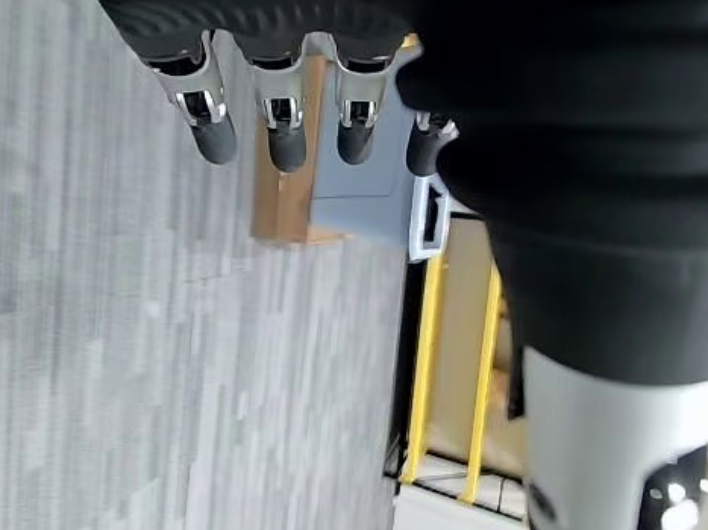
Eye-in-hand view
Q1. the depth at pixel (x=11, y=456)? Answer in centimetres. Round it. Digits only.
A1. 59

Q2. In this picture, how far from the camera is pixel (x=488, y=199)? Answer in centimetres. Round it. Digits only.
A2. 6

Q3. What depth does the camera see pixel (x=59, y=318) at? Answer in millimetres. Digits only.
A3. 630

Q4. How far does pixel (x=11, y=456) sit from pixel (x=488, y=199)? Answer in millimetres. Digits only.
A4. 753

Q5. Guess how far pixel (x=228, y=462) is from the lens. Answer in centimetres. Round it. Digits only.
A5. 109

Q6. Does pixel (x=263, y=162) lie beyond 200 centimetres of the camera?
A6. No.

